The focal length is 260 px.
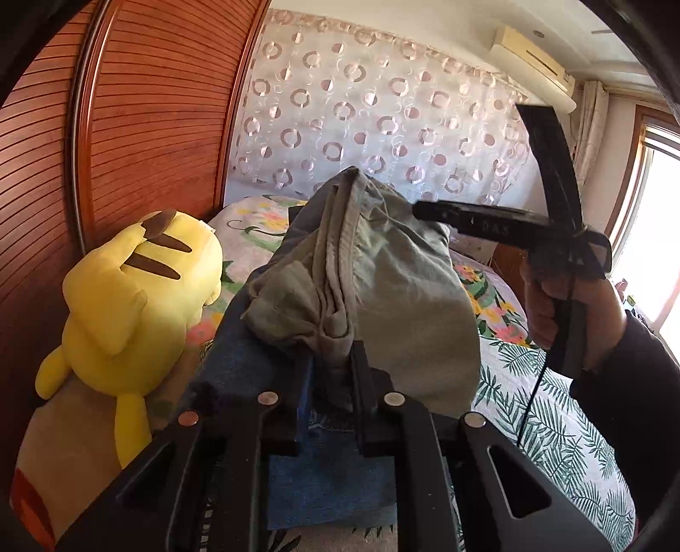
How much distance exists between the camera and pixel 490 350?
0.990 feet

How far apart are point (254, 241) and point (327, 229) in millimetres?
609

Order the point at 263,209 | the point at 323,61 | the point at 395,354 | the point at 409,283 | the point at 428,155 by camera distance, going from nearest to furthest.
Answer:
the point at 395,354, the point at 409,283, the point at 263,209, the point at 323,61, the point at 428,155

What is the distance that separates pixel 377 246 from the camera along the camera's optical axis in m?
0.185

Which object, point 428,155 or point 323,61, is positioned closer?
point 323,61

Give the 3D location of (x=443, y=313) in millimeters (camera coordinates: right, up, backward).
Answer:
(69, -17, -154)

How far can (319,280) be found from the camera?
131mm

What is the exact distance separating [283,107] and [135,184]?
4.653ft

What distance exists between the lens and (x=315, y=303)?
115mm

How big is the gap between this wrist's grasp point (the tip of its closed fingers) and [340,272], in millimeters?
43

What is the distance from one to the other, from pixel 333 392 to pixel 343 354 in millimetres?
20

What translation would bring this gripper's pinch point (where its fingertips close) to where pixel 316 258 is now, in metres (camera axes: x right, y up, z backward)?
(-0.009, 0.050, -0.016)

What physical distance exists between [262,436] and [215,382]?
0.041 metres

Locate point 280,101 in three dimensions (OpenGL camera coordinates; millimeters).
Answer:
(-359, 1249, -1441)

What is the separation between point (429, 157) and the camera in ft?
5.207

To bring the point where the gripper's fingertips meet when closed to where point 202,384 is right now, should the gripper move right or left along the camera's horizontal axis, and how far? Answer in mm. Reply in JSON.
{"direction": "left", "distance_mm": 54}

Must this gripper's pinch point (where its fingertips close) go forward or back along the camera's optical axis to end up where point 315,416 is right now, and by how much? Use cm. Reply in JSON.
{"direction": "back", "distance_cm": 2.4}

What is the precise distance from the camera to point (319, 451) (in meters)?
0.100

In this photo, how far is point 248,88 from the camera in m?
1.380

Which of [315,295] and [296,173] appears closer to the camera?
[315,295]

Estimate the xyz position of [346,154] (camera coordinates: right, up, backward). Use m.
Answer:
(0.088, 0.891, -1.634)

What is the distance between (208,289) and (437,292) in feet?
1.396

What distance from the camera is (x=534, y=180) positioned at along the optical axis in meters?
1.522

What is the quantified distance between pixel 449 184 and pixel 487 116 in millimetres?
630

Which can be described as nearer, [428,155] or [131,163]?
[131,163]

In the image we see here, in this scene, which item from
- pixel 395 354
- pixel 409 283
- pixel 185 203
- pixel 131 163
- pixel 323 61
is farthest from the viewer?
pixel 323 61

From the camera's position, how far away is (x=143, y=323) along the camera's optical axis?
27.3 centimetres
